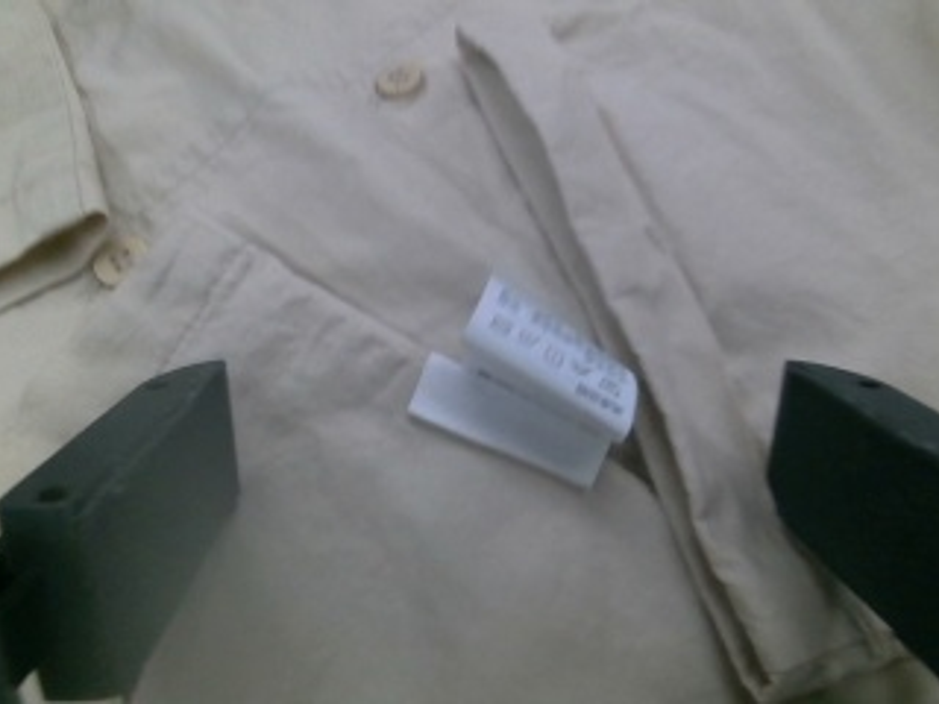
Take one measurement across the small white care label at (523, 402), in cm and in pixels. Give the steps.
True size: about 2.2 cm
Opposite edges: (493, 448), (573, 328)
Apparent size = sqrt((573 - 493)^2 + (448 - 328)^2) = 144 px
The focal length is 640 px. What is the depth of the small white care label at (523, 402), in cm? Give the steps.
Depth = focal length * true size / apparent size = 640 * 2.2 / 144 = 9.8 cm
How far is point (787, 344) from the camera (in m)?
0.110
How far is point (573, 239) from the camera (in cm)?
11.9
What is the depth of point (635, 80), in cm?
14.3
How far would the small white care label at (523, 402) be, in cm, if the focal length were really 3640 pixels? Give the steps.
Depth = focal length * true size / apparent size = 3640 * 2.2 / 144 = 55.6 cm
